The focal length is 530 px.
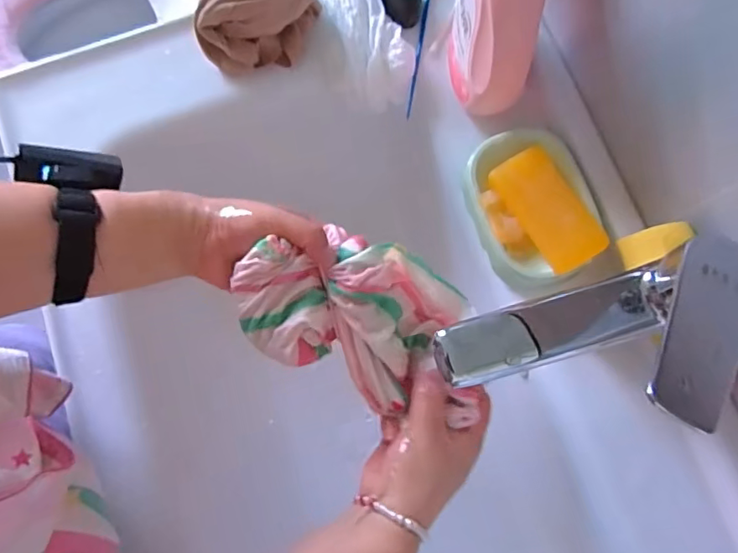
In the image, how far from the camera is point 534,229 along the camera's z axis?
17.28 inches

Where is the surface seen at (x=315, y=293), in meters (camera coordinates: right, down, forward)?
(-0.040, 0.013, 0.404)

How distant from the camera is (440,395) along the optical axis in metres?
0.404

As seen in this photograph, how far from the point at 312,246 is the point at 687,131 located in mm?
306

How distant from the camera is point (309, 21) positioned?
0.503 metres

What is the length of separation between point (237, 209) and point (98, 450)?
0.776 ft

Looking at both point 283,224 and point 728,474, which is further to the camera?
point 728,474

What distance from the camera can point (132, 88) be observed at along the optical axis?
0.520 metres

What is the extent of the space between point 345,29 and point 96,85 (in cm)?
25.0

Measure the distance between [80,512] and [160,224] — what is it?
0.711 ft

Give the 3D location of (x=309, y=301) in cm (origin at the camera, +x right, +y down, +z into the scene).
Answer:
(-4.5, 1.9, 39.9)

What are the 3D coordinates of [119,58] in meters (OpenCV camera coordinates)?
(-0.242, -0.212, 0.516)

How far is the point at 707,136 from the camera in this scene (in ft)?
1.334

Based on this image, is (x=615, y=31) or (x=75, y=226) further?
(x=615, y=31)

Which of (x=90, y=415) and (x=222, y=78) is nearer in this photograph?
(x=90, y=415)

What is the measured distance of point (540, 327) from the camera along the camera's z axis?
538 millimetres

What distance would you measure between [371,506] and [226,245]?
217mm

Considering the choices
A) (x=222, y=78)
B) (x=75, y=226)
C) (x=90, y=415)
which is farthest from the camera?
(x=222, y=78)

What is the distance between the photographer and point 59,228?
354 millimetres

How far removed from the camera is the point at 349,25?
48.4cm

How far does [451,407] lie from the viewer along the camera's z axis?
1.331 ft

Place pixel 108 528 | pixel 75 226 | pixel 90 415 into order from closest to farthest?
pixel 75 226
pixel 108 528
pixel 90 415

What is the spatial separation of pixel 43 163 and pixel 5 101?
0.188m
